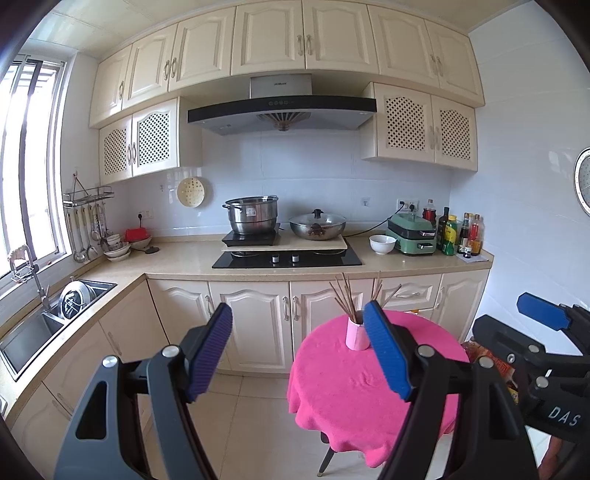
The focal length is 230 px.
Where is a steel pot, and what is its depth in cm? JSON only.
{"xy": [253, 215], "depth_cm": 113.8}
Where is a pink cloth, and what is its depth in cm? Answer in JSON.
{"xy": [339, 394], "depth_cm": 49.6}
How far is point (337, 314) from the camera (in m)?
1.10
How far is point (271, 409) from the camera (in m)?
1.05
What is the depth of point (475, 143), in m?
1.01
